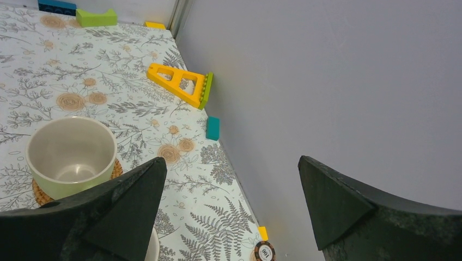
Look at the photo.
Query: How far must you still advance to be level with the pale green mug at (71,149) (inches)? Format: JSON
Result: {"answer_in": 3.6}
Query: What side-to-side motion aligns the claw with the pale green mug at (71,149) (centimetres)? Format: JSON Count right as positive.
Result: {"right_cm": -20.2}
